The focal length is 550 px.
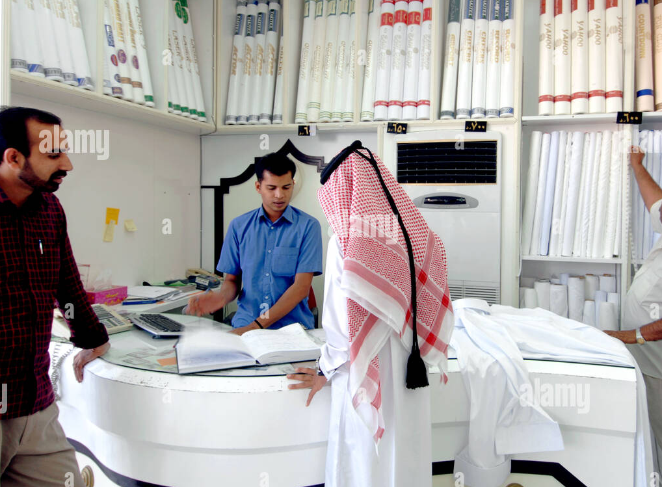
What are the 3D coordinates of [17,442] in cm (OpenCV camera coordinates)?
(-87, 55, 155)

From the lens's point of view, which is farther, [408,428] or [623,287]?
[623,287]

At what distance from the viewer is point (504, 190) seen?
10.3ft

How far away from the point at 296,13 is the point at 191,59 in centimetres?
75

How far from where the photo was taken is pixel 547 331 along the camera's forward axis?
1.94 metres

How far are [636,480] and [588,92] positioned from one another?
2.16 m

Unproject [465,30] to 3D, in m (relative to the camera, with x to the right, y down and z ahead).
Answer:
(0.82, -1.29, 3.28)

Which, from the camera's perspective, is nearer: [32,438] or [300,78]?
[32,438]

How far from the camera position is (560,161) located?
3.11 metres

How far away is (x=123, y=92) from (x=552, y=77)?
238 centimetres

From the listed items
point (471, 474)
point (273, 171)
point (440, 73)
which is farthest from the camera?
point (440, 73)

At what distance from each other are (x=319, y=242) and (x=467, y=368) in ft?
3.24

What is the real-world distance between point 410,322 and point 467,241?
5.55 ft

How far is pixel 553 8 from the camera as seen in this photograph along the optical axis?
317 centimetres

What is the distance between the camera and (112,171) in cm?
324

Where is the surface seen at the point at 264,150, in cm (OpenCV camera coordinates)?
(-46, -64, 382)

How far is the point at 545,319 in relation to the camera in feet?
6.86

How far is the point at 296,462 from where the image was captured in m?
1.66

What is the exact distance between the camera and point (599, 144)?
304 cm

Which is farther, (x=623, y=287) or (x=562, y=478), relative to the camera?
(x=623, y=287)

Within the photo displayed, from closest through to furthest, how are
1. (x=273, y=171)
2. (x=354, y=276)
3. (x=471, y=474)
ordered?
(x=354, y=276), (x=471, y=474), (x=273, y=171)

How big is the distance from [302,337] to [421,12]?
2390 millimetres

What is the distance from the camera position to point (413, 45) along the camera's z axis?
339 centimetres
